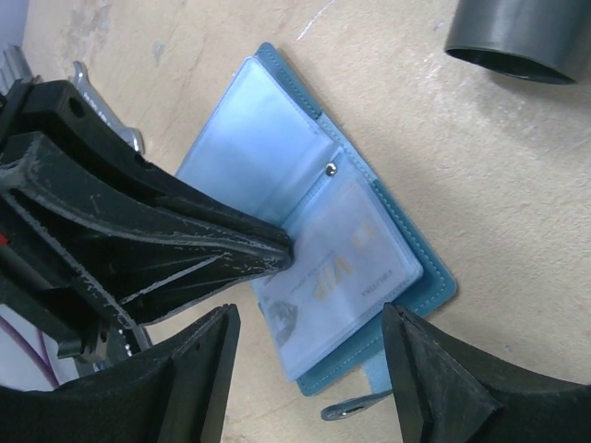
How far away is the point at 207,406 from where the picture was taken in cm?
10.4

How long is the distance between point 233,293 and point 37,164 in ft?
0.485

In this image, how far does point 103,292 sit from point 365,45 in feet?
0.508

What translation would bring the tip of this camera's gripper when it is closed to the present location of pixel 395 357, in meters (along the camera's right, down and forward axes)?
(0.026, 0.005, -0.023)

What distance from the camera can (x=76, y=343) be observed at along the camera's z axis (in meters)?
0.172

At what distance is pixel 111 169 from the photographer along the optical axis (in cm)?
15.7

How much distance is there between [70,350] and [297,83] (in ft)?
0.523

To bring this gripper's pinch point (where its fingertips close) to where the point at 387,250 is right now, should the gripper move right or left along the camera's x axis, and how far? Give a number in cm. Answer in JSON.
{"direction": "right", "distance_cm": 3.3}

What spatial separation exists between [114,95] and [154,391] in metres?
0.349

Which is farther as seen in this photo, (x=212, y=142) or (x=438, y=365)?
(x=212, y=142)

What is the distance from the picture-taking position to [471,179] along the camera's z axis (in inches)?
5.85

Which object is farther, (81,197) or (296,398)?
(296,398)

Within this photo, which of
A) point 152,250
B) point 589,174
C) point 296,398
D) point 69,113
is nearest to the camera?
point 589,174

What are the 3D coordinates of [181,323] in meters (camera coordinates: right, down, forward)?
(-0.083, 0.075, 0.297)

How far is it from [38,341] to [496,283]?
531mm

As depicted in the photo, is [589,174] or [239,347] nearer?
[589,174]

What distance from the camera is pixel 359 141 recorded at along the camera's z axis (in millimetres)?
183

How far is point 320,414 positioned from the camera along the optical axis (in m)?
0.204

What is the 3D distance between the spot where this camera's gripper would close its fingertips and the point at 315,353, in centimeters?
4.8

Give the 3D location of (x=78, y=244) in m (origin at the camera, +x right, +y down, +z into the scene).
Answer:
(-0.080, 0.008, 0.152)

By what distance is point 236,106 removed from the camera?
0.222 metres

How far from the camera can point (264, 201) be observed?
216mm

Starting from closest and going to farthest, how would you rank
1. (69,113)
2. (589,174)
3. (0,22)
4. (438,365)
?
(438,365), (589,174), (69,113), (0,22)

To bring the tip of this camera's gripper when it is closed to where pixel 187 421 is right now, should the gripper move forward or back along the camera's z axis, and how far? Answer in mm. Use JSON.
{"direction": "back", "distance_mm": 57}

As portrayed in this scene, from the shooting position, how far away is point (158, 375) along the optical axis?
80 millimetres

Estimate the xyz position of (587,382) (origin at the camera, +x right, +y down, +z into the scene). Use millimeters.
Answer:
(95, 52, 123)

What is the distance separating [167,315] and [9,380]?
0.621 metres
